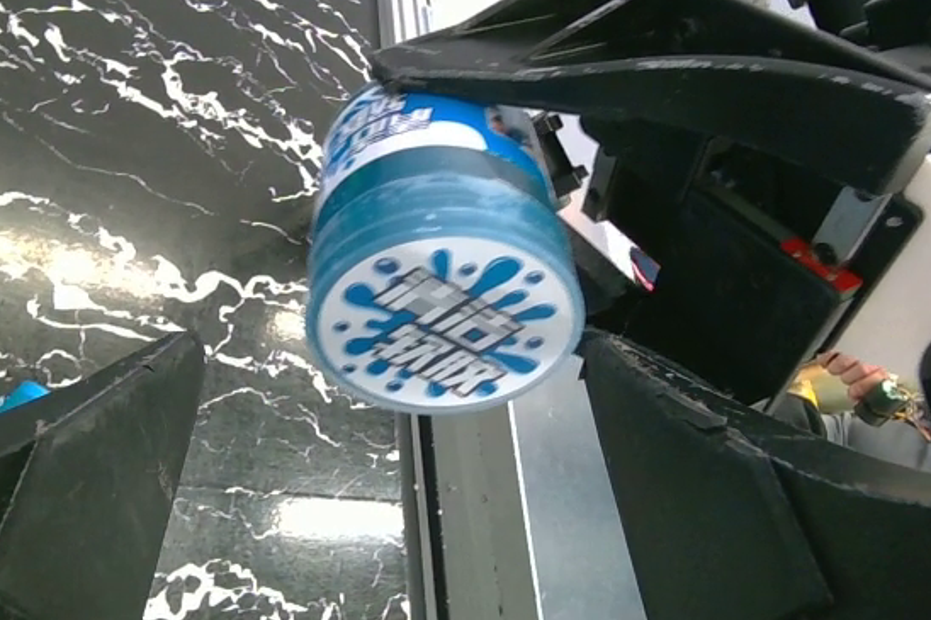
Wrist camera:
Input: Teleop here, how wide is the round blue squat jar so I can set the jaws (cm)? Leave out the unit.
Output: 6.0
